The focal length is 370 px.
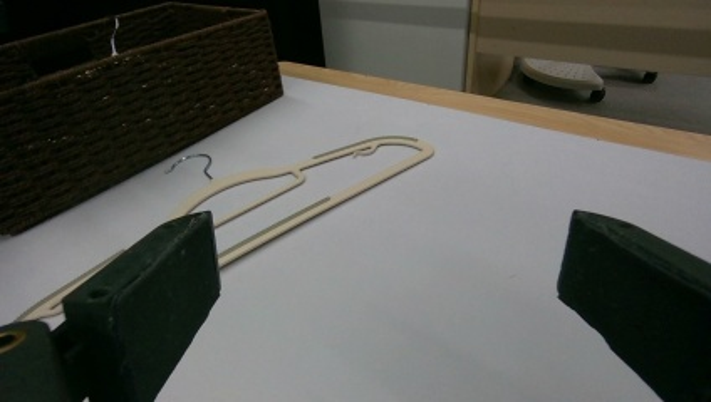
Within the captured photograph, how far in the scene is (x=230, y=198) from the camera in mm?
369

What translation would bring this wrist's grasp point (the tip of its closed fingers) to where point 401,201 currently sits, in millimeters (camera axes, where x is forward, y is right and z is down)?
(224, 34, -5)

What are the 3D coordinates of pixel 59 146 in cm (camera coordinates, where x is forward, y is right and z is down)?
(35.7, -29.2, -5.3)

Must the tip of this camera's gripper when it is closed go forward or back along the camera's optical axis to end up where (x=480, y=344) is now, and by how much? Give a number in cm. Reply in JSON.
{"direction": "forward", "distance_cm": 11.2}

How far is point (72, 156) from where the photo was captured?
36.9cm

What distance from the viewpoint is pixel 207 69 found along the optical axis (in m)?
0.447

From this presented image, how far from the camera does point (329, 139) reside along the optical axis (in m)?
0.439

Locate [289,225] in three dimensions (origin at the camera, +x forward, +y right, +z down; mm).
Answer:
(324, -58, 22)

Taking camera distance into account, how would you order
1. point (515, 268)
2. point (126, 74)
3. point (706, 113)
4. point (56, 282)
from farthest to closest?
1. point (706, 113)
2. point (126, 74)
3. point (56, 282)
4. point (515, 268)

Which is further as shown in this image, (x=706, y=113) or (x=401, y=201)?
(x=706, y=113)

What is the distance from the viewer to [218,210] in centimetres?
35.7

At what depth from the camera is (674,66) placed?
111.4 cm

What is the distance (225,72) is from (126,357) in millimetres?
468

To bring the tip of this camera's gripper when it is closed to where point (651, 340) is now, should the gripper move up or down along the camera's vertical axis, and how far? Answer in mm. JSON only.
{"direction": "down", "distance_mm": 20}

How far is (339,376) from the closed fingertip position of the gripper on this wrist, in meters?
0.146

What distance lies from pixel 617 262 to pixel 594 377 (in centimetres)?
17.4

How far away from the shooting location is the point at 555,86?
5.480 feet

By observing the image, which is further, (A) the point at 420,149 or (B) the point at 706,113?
(B) the point at 706,113

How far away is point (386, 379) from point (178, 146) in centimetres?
37.6

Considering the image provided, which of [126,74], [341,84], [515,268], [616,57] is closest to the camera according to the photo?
[515,268]

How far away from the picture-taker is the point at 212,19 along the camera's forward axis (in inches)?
22.26

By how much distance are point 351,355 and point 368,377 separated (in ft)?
0.057

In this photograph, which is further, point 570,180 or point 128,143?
point 128,143

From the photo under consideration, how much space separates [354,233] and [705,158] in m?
0.362

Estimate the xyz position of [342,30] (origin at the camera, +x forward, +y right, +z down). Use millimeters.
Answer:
(1630, -54, -761)

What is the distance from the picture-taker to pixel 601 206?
0.996ft

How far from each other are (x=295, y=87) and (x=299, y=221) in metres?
0.326
